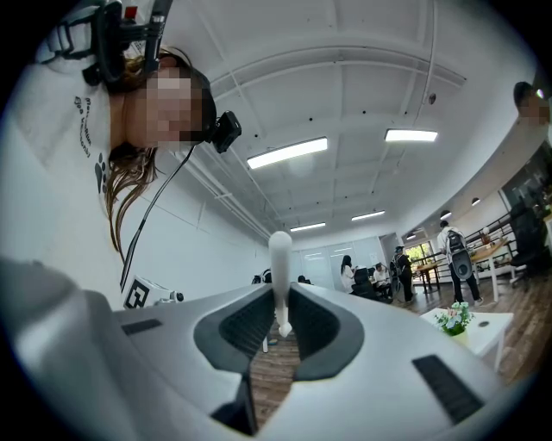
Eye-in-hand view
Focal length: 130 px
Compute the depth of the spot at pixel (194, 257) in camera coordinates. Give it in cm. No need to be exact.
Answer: About 209 cm.
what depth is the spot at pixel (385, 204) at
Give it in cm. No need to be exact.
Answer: About 489 cm.
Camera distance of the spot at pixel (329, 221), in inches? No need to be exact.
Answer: About 219 in.
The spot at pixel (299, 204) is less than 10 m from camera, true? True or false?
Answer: True.
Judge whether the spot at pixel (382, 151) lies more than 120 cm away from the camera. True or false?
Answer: True.
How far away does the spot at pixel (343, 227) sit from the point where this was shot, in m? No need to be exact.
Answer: About 5.27 m.
